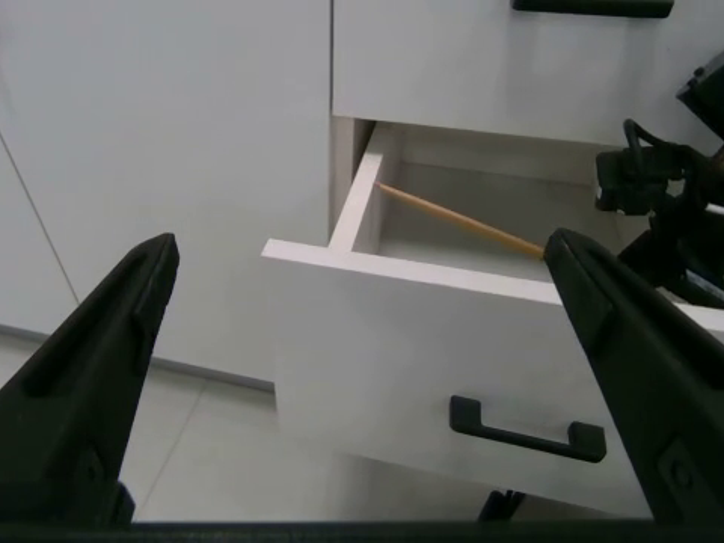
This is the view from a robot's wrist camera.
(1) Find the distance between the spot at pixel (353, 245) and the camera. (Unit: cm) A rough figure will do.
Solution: about 39cm
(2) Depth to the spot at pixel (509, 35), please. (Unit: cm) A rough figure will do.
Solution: about 39cm
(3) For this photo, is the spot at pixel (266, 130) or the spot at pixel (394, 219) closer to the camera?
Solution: the spot at pixel (266, 130)
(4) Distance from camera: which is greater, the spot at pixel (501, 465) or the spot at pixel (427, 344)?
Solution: the spot at pixel (501, 465)
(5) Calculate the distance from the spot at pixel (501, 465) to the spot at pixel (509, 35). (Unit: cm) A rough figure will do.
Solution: about 33cm
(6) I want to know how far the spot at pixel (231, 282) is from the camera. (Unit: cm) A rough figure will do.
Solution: about 60cm
